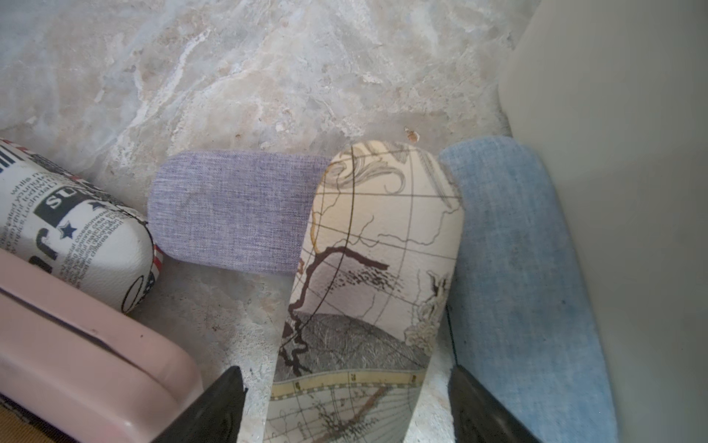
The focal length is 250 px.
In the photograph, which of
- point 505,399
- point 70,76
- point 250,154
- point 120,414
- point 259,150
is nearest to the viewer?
point 120,414

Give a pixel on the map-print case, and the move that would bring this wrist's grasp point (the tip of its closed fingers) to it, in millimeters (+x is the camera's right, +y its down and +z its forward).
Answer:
(368,249), offset (9, -45, -1)

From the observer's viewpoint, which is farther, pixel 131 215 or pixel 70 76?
pixel 70 76

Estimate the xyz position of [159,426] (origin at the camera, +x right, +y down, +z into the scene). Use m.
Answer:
(-0.070, 0.068, 0.094)

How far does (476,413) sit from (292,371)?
0.068m

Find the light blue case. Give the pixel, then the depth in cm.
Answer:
(509, 268), 11.9 cm

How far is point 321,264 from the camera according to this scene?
9.8cm

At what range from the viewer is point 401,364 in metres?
0.098

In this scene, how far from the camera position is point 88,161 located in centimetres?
18.5

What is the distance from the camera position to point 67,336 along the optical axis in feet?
0.335

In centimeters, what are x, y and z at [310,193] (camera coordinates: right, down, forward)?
(-1.7, -2.0, 13.2)

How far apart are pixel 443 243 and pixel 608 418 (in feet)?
0.331

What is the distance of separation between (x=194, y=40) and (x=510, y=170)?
24.7 cm

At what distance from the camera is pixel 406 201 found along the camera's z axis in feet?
0.303

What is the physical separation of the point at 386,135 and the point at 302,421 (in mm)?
163

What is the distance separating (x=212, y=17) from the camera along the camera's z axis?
204 millimetres

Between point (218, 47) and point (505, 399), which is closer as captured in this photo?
point (505, 399)

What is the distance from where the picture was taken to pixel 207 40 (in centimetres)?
20.0

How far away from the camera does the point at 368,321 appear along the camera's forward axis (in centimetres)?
9.7
